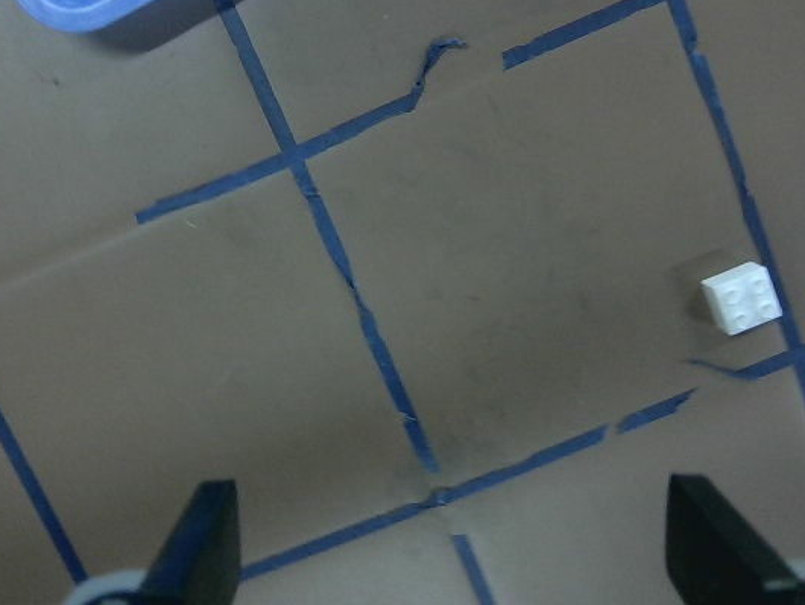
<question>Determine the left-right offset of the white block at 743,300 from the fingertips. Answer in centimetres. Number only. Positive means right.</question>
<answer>18.9</answer>
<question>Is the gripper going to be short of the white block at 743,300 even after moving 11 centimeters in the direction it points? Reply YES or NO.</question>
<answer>YES</answer>
